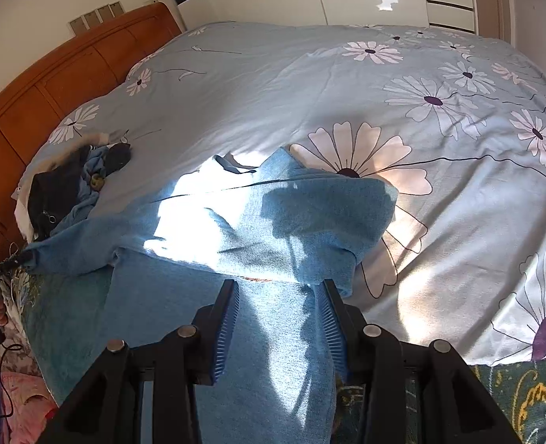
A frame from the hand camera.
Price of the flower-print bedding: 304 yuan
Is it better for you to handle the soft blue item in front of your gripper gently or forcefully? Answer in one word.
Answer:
Gently
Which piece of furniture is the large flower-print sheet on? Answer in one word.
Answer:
Bed
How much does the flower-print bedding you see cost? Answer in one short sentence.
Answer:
The flower-print bedding costs 304 yuan.
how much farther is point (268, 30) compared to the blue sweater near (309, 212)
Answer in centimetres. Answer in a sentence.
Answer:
Point (268, 30) sits 76.6 cm further back.
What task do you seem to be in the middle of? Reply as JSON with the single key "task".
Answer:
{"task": "folding clothing"}
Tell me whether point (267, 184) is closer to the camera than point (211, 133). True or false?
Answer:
True
